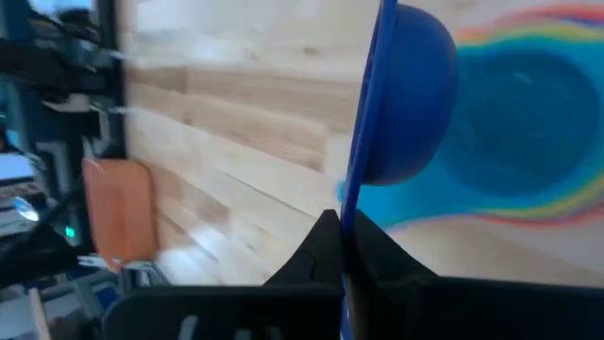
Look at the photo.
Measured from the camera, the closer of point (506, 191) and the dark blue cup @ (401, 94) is the dark blue cup @ (401, 94).
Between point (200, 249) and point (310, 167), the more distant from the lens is point (200, 249).
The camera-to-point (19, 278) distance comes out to 0.58 metres.
